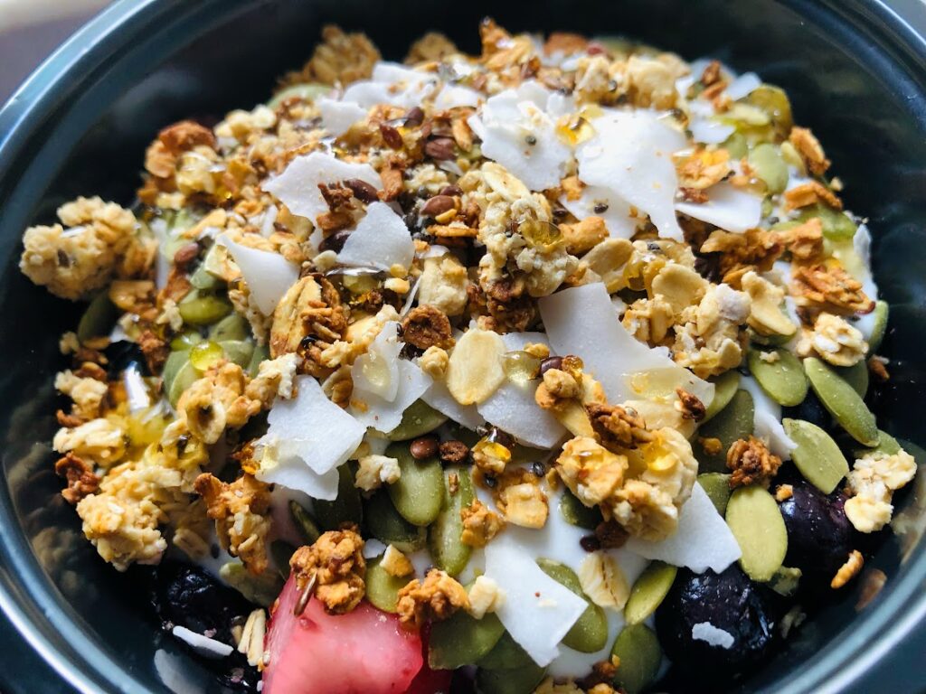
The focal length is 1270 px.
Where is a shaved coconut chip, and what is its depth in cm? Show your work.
Position in the image: (612, 347)
Endpoints: (540, 299), (708, 405)
Size in the image = sqrt((708 - 540)^2 + (405 - 299)^2) = 199 px
Actual size ≈ 2.6 cm
Depth = focal length * actual size / size in the image = 1270 * 2.6 / 199 = 16.6 cm
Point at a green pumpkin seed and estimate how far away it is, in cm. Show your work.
Position in the image: (451, 526)
Endpoints: (446, 570), (459, 467)
Size in the image = sqrt((459 - 446)^2 + (570 - 467)^2) = 104 px
Actual size ≈ 1.3 cm
Depth = focal length * actual size / size in the image = 1270 * 1.3 / 104 = 15.9 cm
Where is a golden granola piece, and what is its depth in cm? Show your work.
Position in the image: (85, 248)
Endpoints: (20, 263), (152, 239)
Size in the image = sqrt((152 - 20)^2 + (263 - 239)^2) = 134 px
Actual size ≈ 2.0 cm
Depth = focal length * actual size / size in the image = 1270 * 2.0 / 134 = 19.0 cm
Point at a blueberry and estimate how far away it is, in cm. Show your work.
Position in the image: (720, 614)
Endpoints: (656, 624), (773, 622)
Size in the image = sqrt((773 - 656)^2 + (624 - 622)^2) = 117 px
Actual size ≈ 1.5 cm
Depth = focal length * actual size / size in the image = 1270 * 1.5 / 117 = 16.3 cm
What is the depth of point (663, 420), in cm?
16.4
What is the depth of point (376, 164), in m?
0.18
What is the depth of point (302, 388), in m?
0.17
